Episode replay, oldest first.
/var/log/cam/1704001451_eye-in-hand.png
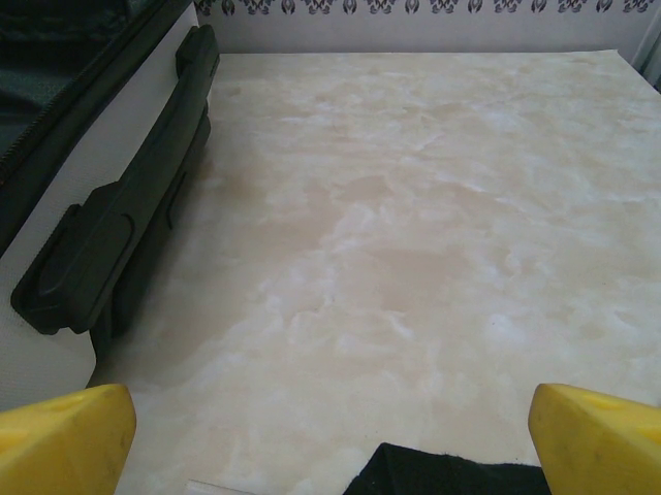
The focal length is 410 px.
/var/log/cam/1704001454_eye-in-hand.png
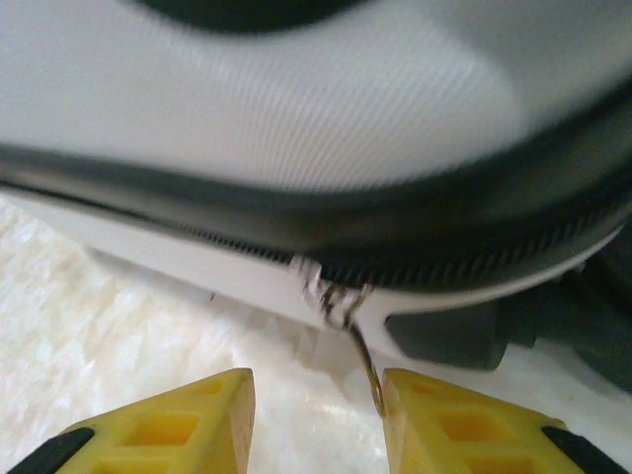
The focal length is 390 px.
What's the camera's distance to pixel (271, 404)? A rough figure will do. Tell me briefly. I'd estimate 171 millimeters.
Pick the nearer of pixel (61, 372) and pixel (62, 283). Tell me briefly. Pixel (61, 372) sits closer.
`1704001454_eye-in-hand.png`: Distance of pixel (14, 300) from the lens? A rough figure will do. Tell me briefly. That's 314 millimeters.
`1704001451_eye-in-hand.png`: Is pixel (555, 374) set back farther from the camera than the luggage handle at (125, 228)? Yes.
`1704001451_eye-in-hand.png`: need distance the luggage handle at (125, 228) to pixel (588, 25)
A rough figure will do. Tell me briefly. 457 millimeters or so.
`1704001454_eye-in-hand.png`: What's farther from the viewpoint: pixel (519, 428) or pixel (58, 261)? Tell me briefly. Pixel (58, 261) is the more distant one.
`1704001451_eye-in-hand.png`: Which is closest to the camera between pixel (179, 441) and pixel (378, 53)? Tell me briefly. Pixel (179, 441), I think.
